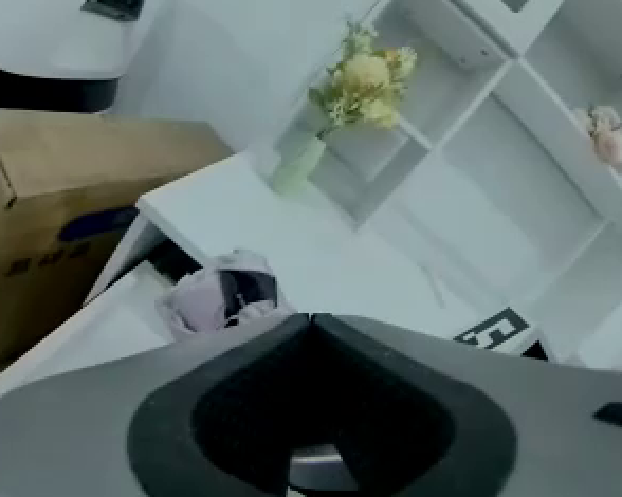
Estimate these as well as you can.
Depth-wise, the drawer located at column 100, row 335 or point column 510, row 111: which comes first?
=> the drawer located at column 100, row 335
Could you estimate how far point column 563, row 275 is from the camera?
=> 97.0 cm
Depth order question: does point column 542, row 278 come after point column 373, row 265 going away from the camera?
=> yes
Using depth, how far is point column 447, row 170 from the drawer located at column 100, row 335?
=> 90.2 cm
